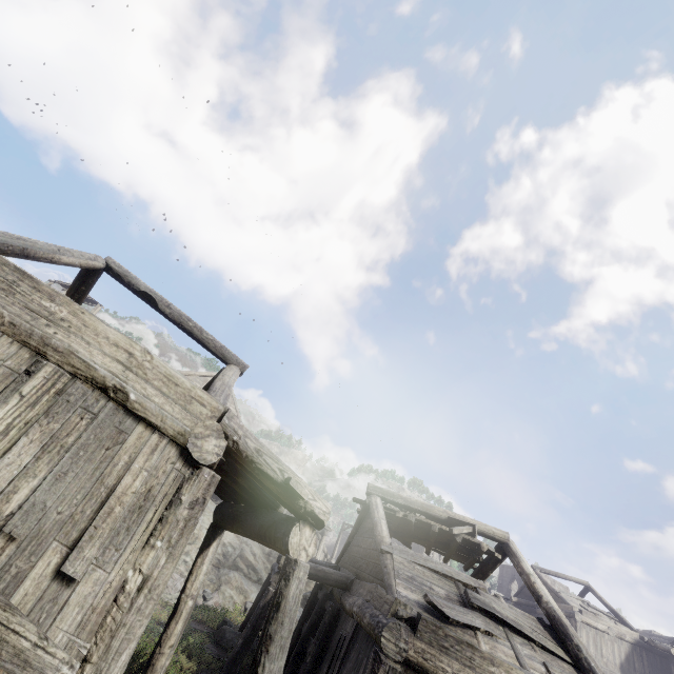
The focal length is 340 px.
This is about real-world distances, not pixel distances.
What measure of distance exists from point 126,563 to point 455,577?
807 cm

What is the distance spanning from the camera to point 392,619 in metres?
6.75

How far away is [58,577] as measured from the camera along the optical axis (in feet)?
12.0

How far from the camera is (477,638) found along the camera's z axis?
7012 millimetres

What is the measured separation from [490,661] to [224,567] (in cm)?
1834

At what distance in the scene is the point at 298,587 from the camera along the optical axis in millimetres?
4934

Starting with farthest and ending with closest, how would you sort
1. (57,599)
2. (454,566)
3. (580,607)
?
(454,566) > (580,607) > (57,599)

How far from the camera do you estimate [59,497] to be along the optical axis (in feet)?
12.8

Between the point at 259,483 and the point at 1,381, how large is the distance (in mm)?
3665

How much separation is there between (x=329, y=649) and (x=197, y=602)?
10411mm

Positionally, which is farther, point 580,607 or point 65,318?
point 580,607

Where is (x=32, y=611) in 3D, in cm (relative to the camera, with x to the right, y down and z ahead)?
(-313, 282, 346)

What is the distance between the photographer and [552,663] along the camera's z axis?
726cm

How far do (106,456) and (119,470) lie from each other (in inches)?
9.3

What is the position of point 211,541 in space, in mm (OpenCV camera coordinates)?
(-3130, 5095, 8383)

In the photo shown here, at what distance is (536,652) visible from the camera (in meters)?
7.37

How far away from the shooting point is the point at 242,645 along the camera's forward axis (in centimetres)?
955

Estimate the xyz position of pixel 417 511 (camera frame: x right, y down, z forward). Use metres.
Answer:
(2.84, 6.14, 11.88)

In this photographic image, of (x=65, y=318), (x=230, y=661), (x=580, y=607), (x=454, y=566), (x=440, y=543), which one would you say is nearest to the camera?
(x=65, y=318)

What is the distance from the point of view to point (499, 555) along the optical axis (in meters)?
10.8

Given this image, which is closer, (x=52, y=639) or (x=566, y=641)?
(x=52, y=639)

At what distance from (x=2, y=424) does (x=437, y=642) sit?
8.10 m
